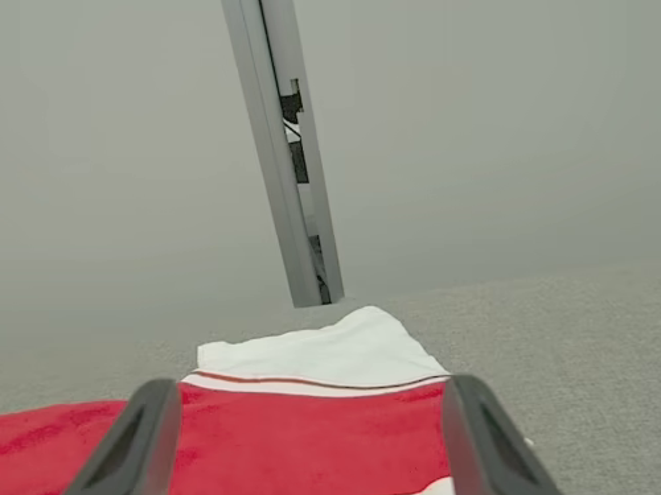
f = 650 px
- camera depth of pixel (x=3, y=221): 769 millimeters
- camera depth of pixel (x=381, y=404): 334 millimeters
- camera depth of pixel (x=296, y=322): 482 millimeters
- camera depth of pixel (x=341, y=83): 723 millimeters
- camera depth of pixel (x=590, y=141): 727 millimeters
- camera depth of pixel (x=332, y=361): 398 millimeters
